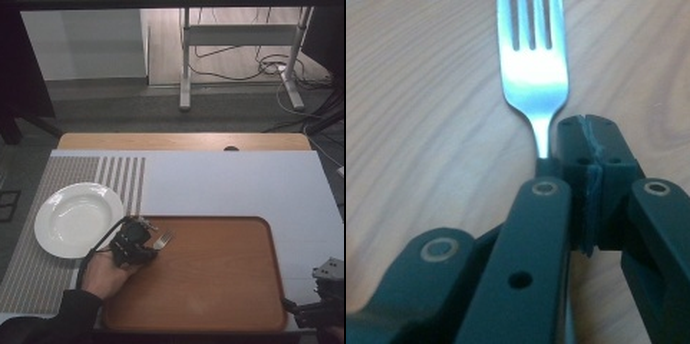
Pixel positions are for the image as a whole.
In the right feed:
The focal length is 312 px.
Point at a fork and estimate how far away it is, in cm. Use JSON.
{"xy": [535, 71], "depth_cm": 11.2}
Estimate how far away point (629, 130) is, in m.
0.116
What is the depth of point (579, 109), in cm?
11.4
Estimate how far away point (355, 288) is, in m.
0.099
